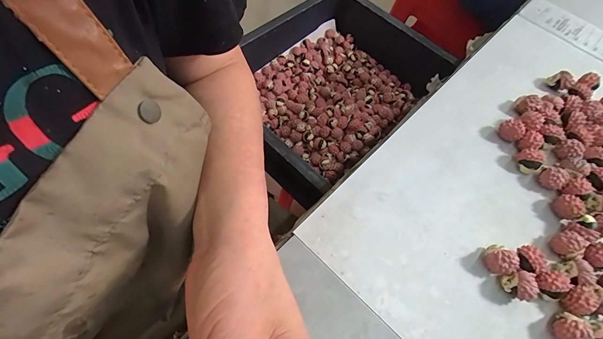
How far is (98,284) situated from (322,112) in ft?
1.576

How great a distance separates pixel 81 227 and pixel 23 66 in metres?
0.084

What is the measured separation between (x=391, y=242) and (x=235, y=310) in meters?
0.138

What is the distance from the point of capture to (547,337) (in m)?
0.216

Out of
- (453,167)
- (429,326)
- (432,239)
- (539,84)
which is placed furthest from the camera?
(539,84)

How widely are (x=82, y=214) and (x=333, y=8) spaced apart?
72.6 centimetres

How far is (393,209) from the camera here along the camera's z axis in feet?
0.839

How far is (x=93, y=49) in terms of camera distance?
14.7 cm

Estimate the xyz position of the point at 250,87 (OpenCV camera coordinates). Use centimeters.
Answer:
(-4.9, -7.9, 30.2)

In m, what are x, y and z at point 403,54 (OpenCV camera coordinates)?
(0.242, -0.273, 0.740)

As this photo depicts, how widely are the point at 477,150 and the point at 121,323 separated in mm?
342

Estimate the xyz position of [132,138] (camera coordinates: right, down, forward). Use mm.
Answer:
(-90, -17, 166)

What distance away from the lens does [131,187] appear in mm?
172

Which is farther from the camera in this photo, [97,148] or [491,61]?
[491,61]

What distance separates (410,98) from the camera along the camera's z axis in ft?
2.215

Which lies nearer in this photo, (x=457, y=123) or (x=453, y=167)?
(x=453, y=167)

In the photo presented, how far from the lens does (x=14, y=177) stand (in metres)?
0.145

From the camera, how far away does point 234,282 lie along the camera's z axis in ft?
0.513

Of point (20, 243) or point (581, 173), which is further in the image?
point (581, 173)

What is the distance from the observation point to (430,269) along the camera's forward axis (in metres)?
0.233

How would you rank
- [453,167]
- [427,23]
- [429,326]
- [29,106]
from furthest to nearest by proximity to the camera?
[427,23] > [453,167] > [429,326] > [29,106]

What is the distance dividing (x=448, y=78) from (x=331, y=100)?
31.2 cm

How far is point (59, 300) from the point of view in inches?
6.70
